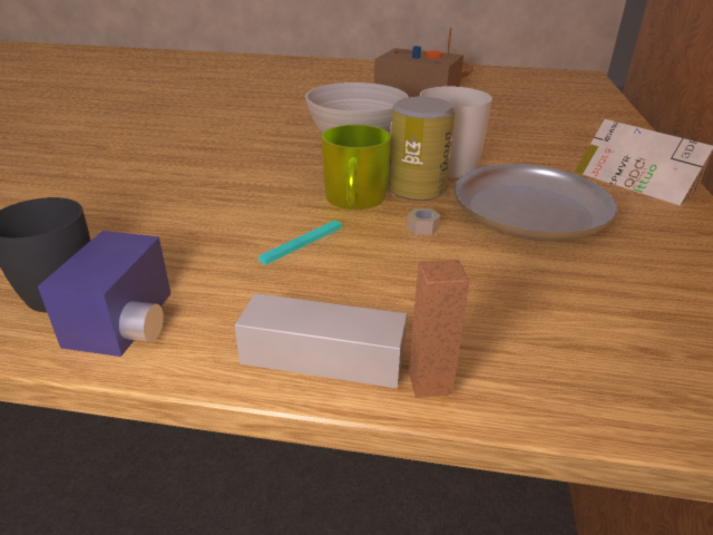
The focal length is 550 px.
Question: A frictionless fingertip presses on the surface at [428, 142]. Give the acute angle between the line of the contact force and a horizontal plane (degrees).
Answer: 0

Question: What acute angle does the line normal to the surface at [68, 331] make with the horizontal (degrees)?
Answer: 0

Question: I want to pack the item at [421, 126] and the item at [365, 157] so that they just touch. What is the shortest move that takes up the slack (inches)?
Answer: 0.2

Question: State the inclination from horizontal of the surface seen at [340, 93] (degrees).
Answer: 74

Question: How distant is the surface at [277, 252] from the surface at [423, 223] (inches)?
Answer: 6.4

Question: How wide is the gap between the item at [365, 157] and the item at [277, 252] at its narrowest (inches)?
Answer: 0.9

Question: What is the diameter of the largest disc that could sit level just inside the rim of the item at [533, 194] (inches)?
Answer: 7.2

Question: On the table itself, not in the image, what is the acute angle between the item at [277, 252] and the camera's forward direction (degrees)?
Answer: 43

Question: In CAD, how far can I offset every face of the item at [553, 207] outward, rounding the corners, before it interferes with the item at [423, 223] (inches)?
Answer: 1.2

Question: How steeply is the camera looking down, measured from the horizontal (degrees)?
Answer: 33

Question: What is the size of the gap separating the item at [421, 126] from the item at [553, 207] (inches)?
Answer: 0.5

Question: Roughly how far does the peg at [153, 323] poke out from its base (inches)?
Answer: 0.8

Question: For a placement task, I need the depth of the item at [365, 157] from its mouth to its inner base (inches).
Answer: 2.8

